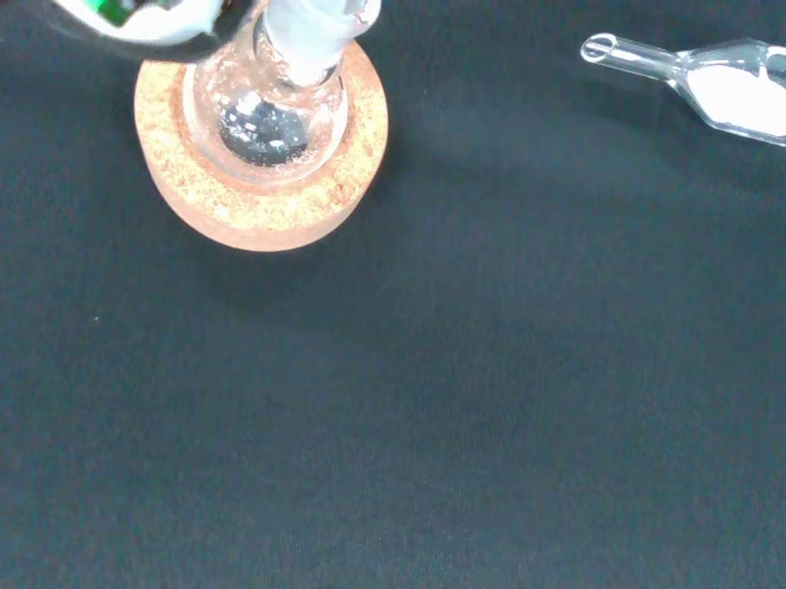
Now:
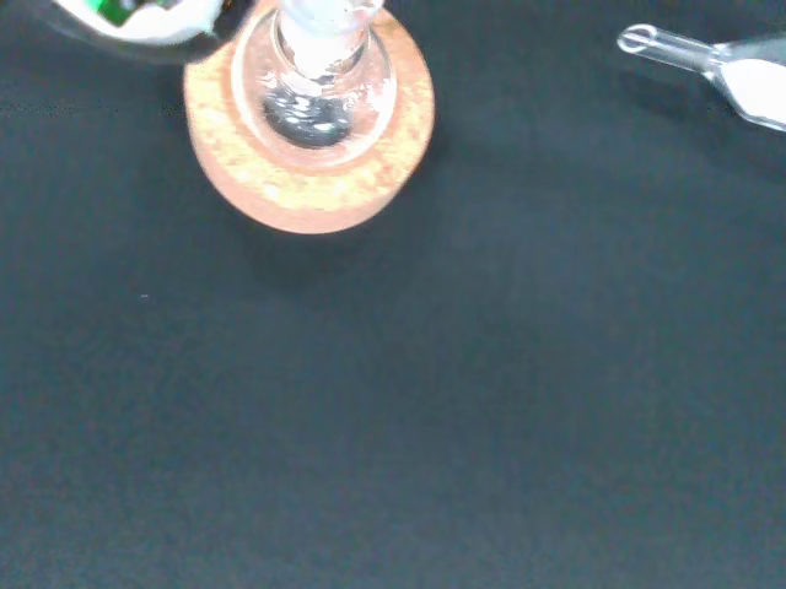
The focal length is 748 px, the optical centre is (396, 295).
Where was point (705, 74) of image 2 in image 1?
[668, 82]
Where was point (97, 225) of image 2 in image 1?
[49, 246]
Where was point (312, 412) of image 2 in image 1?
[270, 432]
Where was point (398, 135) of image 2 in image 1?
[352, 152]
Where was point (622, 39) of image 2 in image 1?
[584, 49]
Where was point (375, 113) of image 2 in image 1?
[329, 130]
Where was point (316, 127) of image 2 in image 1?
[269, 144]
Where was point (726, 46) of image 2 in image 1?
[689, 53]
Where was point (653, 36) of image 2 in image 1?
[615, 45]
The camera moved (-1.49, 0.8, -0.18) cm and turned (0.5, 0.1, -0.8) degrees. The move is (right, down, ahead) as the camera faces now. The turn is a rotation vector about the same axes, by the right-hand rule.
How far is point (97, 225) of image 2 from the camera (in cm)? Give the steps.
In image 1: (49, 246)
Lens distortion: small
With the camera's turn undone = (49, 246) rotated by (-0.5, -0.1, 0.8) degrees = (48, 248)
Shift in x = 48 - 97 = -49 px
Pixels from centre = 48 - 396 = -348 px
Depth = (focal length × move right - pixels from centre × move ahead) / shift = (748 × (-1.49) - (-348) × (-0.18)) / (-49) = (-1114.52 - 62.64) / (-49) = -1177.16 / (-49) = 24.0 cm
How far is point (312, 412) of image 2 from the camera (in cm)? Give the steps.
In image 1: (270, 432)
Lens distortion: small
With the camera's turn undone = (270, 432) rotated by (-0.5, -0.1, 0.8) degrees = (267, 437)
Shift in x = 267 - 312 = -45 px
Pixels from centre = 267 - 396 = -129 px
Depth = (focal length × move right - pixels from centre × move ahead) / shift = (748 × (-1.49) - (-129) × (-0.18)) / (-45) = (-1114.52 - 23.22) / (-45) = -1137.74 / (-45) = 25.3 cm
